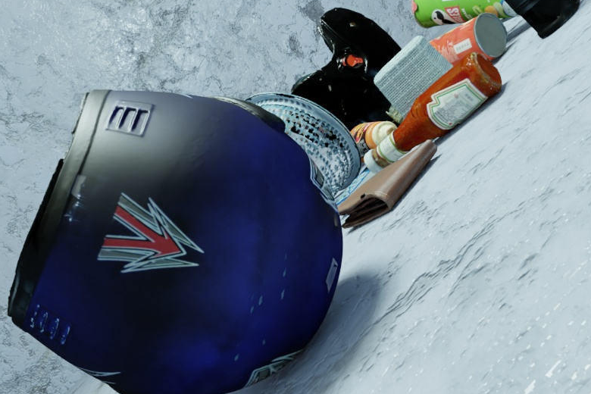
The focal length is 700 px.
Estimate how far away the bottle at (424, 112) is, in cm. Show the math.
Opposite edges: (367, 168), (493, 64)
True span ≈ 20.3 cm
Apparent span = √((493 - 367)² + (168 - 64)²) = 163 px
Distance from the camera = focal length × true span / apparent span = 700 × 20.3 / 163 = 87.2 cm
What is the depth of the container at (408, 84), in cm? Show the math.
Opposite edges: (442, 55), (388, 114)
True span ≈ 10.6 cm
Apparent span = √((442 - 388)² + (114 - 55)²) = 80 px
Distance from the camera = focal length × true span / apparent span = 700 × 10.6 / 80 = 92.8 cm
